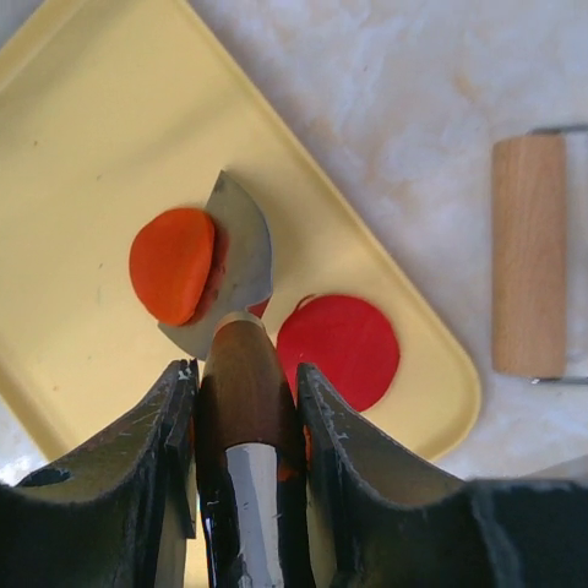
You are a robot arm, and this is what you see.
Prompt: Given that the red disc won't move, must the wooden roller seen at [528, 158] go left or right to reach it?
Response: Left.

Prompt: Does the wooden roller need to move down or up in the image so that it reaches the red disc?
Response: Down.

